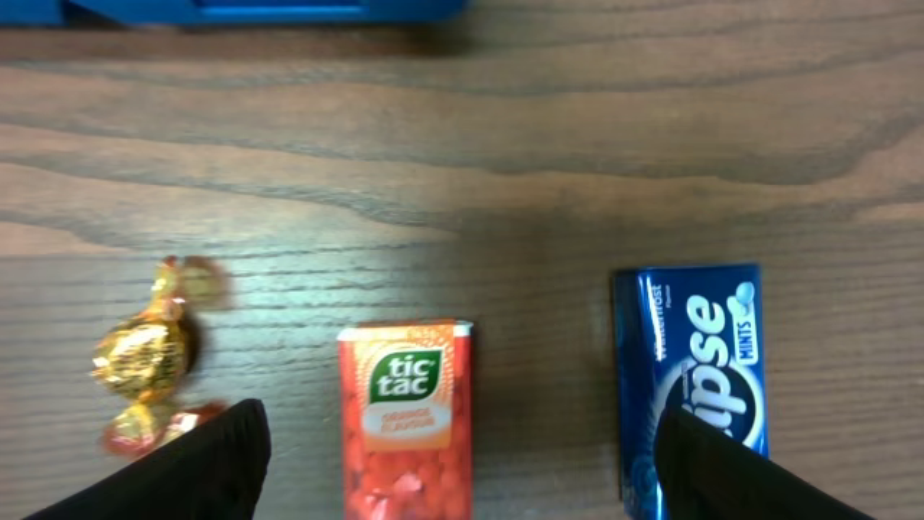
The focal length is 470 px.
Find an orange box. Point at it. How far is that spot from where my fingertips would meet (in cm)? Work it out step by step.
Where the fingertips would meet: at (453, 434), depth ~ 9.6 cm
Orange box: at (406, 361), depth ~ 13.0 cm
Ahead = object depth - fingertip depth = 13.0 - 9.6 = 3.4 cm
Right of the fingertips ~ -1.3 cm
Down from the fingertips ~ -0.8 cm
Distance = sqrt(ahead**2 + right**2 + down**2) = sqrt(3.4**2 + (-1.3)**2 + (-0.8)**2) = 3.7 cm
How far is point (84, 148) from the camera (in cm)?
14.5
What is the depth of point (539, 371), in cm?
15.0
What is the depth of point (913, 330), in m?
0.158
